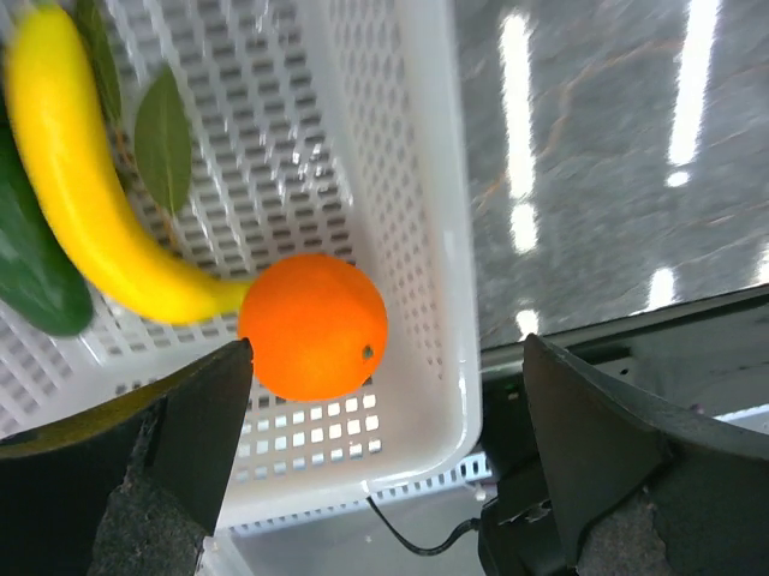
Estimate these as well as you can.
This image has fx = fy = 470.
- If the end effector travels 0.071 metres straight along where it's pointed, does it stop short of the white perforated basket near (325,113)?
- yes
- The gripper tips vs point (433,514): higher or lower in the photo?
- In the photo, the gripper tips appear higher than point (433,514).
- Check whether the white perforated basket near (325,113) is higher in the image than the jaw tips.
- Yes.
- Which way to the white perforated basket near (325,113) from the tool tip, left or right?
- The white perforated basket near (325,113)? left.
